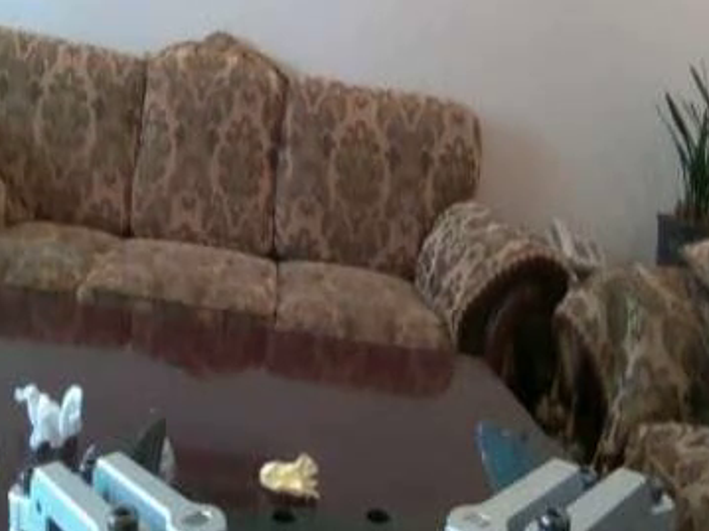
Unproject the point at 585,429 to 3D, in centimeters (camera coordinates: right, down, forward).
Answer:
(62.5, 33.3, 185.3)

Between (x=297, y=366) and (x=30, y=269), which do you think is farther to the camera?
(x=30, y=269)

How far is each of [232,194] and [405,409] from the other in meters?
1.30

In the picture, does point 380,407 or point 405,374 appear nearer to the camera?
point 380,407

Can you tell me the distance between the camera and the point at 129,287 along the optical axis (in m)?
1.74

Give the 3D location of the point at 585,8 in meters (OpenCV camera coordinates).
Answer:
(0.944, -0.797, 2.729)

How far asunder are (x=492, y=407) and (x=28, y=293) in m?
1.02

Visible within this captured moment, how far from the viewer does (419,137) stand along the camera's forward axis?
7.884ft

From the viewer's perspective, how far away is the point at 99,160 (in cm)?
225.7

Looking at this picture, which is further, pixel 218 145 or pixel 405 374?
pixel 218 145

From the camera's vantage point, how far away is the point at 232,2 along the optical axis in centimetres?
255.8

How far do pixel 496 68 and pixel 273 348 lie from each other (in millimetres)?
1713

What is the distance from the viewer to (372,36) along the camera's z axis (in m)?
2.64

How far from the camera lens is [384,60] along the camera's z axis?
2660 millimetres

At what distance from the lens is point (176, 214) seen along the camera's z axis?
7.510ft

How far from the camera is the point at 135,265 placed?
1870mm

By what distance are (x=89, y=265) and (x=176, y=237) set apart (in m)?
0.44

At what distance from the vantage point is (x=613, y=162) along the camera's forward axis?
9.271ft

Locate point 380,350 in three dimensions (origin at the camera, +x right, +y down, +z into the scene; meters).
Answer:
(0.055, 0.141, 1.480)

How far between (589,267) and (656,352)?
37.07 inches

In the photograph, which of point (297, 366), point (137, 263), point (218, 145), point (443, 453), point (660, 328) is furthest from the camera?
point (218, 145)

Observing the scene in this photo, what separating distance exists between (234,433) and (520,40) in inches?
83.24

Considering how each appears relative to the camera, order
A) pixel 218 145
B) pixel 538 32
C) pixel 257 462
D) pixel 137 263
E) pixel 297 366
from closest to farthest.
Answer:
pixel 257 462, pixel 297 366, pixel 137 263, pixel 218 145, pixel 538 32
